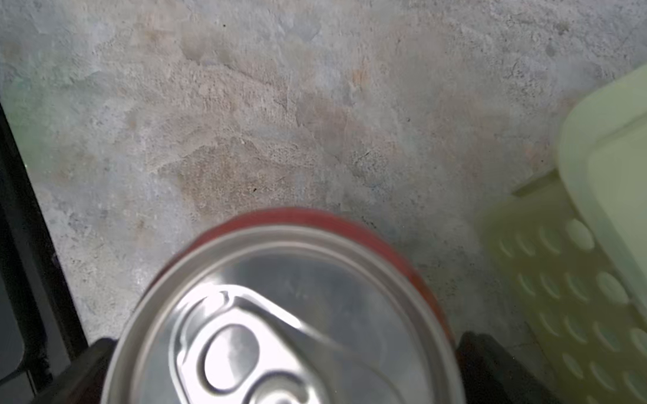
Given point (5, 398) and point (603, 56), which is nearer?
point (5, 398)

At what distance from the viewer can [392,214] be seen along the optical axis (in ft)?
0.604

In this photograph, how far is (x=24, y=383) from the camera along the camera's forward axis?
0.517 feet

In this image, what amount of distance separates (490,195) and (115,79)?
190mm

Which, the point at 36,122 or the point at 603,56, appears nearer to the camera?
the point at 36,122

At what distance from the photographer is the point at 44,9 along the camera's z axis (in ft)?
0.656

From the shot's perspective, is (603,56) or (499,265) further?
(603,56)

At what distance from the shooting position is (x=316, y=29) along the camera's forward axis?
20.7cm

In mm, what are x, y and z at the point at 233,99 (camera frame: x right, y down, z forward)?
(-46, -48, 193)

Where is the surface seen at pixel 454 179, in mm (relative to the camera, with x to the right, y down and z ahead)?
(59, -10, 191)

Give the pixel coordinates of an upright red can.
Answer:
(284, 379)

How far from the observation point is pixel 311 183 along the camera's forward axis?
0.606 feet

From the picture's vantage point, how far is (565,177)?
0.116 meters

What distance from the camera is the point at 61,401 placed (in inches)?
2.87

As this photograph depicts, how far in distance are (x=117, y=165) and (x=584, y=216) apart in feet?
0.599

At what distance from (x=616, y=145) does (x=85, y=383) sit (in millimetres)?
142

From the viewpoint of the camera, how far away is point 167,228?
0.175 m

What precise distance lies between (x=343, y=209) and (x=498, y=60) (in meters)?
0.108
